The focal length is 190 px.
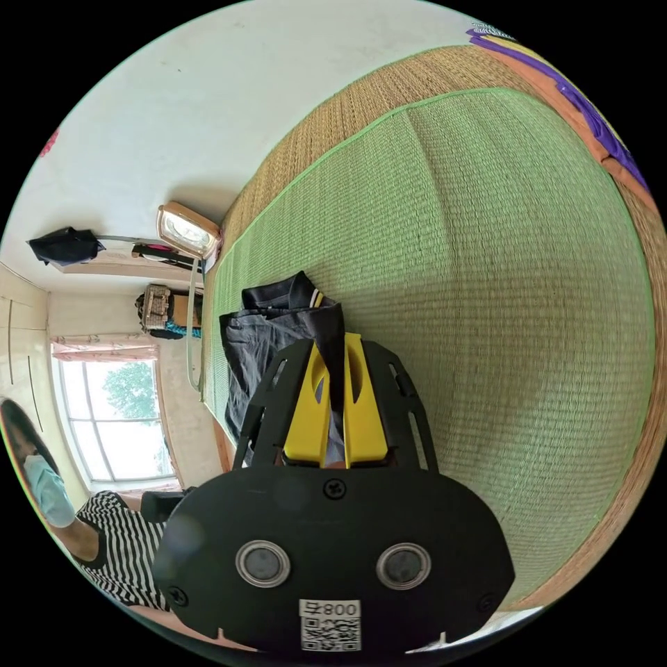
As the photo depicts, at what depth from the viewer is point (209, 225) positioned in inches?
32.33

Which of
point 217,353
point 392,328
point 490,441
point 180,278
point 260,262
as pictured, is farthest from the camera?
point 180,278

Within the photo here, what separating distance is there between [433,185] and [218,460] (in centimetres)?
478.2

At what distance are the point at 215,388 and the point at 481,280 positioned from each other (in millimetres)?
1076

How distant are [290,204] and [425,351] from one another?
435mm

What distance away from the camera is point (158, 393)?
250.4cm

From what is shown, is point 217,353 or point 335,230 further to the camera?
point 217,353

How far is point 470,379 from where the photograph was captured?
158 millimetres

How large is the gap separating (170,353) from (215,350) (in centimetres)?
282.5

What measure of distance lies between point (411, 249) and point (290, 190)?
15.18 inches

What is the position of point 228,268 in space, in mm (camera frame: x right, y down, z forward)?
(-446, -315, 752)

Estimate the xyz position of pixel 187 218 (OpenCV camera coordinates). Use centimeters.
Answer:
(-73.6, -62.8, 72.0)

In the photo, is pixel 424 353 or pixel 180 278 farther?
pixel 180 278

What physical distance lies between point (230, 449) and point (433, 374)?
416.9 cm

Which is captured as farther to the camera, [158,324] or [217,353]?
[158,324]

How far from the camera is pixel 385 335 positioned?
22.9 centimetres

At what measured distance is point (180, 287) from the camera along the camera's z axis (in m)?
2.23

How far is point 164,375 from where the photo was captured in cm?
259.4

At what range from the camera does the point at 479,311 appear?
151 millimetres

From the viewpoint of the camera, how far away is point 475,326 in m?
0.15

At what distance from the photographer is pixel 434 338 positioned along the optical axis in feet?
0.61

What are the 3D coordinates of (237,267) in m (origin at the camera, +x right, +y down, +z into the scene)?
(-0.349, -0.276, 0.656)

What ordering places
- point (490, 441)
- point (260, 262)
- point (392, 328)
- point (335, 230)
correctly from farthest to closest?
point (260, 262)
point (335, 230)
point (392, 328)
point (490, 441)
